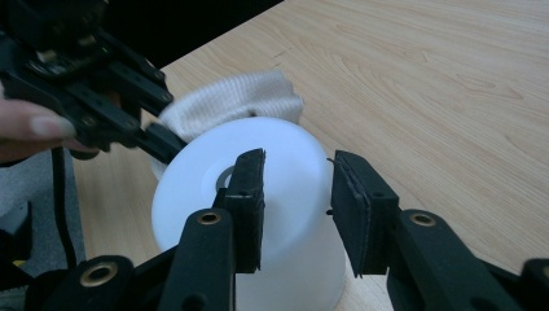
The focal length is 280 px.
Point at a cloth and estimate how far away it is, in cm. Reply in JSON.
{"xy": [253, 93], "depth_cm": 17.4}
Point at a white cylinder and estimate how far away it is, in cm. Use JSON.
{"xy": [295, 283], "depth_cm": 12.5}
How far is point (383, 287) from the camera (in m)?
0.188
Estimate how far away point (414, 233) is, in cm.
6.3
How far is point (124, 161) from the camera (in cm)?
34.4
